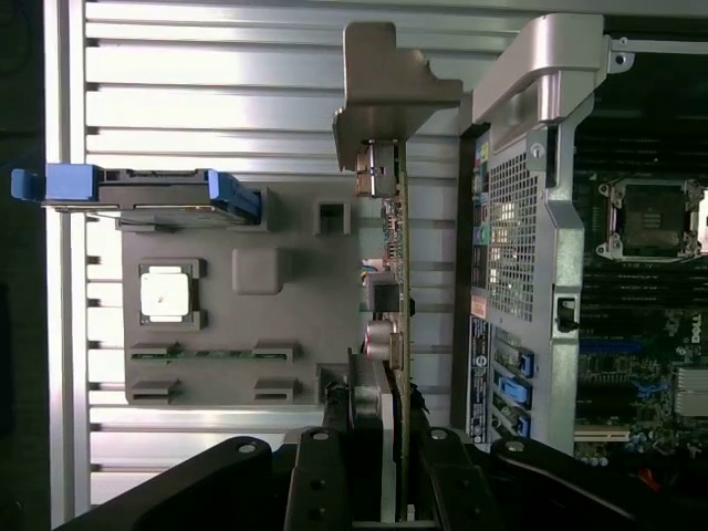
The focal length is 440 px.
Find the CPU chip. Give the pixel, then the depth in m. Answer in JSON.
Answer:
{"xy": [167, 297], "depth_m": 0.386}

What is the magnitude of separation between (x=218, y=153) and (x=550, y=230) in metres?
0.30

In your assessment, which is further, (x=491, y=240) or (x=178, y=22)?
(x=178, y=22)

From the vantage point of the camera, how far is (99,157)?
0.40 metres

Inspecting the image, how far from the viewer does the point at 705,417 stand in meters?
0.41

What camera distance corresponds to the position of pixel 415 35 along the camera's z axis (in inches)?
15.83

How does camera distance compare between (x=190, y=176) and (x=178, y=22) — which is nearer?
(x=190, y=176)

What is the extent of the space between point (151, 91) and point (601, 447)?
537mm

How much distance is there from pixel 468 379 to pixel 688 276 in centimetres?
22.5

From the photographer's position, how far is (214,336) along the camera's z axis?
0.40 meters

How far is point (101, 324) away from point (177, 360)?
0.09 meters

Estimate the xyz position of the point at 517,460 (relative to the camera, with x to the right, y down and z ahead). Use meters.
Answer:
(0.036, 0.042, 0.096)

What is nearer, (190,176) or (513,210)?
(190,176)

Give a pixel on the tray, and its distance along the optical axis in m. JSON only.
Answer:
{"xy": [256, 271], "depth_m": 0.263}

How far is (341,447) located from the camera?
0.341 ft

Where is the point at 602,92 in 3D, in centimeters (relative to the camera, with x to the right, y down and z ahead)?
(18.9, -13.6, 32.8)

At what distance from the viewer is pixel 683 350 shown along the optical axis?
40.2 centimetres

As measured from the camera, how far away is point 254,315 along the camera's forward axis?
40.5 centimetres

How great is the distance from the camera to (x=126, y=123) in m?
0.40

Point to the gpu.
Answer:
(401, 278)
